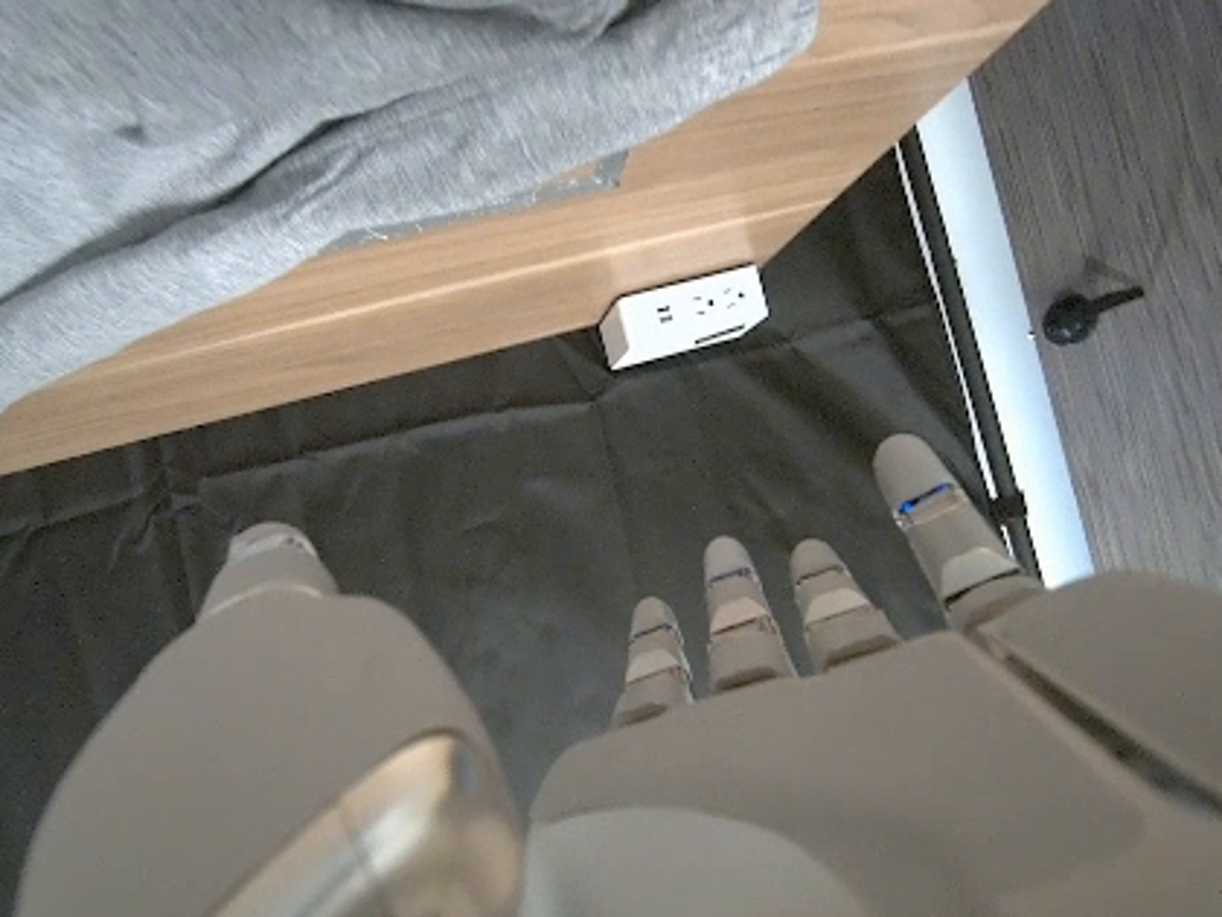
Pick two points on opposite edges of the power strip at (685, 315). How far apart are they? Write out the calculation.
Real span: about 15.2 cm
Endpoints: (604, 337), (762, 296)
Span in the image = sqrt((762 - 604)^2 + (337 - 296)^2) = 163 px
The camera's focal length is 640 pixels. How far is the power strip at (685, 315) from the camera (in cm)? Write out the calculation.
Depth = focal length * real span / span in the image = 640 * 15.2 / 163 = 59.7 cm
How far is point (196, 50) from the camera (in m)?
0.150
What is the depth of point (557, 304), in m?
0.553
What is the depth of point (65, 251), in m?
0.263
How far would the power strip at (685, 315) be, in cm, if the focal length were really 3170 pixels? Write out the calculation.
Depth = focal length * real span / span in the image = 3170 * 15.2 / 163 = 295.6 cm
